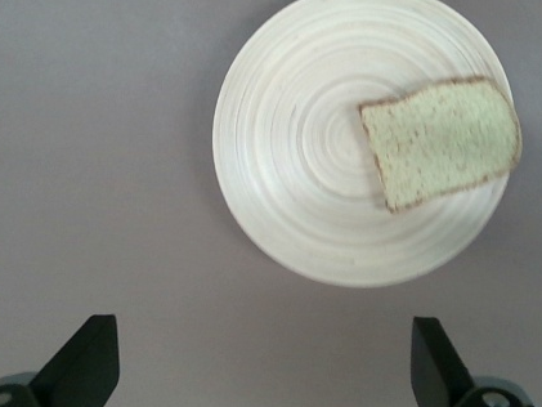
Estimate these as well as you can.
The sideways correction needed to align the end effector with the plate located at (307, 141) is 2.1 centimeters right.
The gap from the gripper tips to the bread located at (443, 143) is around 37.5 centimeters.
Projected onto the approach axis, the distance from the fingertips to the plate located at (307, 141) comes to 36.7 centimeters.
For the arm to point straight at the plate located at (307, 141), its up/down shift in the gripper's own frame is 4.8 centimeters up.
